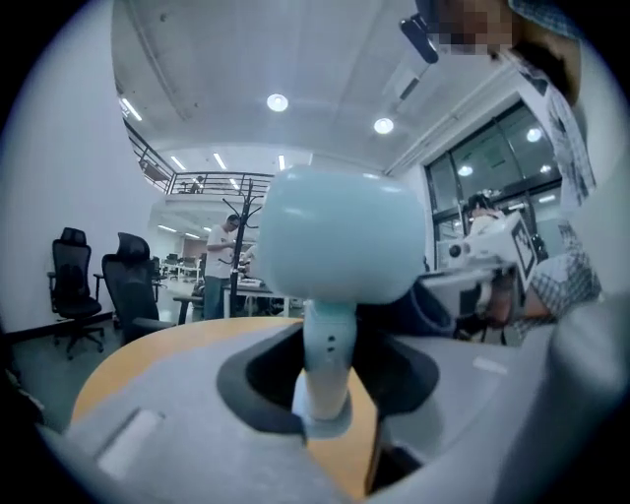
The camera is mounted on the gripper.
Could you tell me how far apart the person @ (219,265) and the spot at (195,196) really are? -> 272 cm
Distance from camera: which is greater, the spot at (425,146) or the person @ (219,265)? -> The spot at (425,146)
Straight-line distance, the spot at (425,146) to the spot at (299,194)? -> 482 cm
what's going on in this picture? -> A wide fisheye shot shows a pale blue rounded object on a stand at a wood-edged table, with office chairs, a coat rack and a few people around a high-ceilinged room.
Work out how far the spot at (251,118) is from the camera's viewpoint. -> 303 cm
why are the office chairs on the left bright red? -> They aren't red, the office chairs on the left are black.
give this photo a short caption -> A fisheye view of a pale blue device on a round table in a bright, open office.
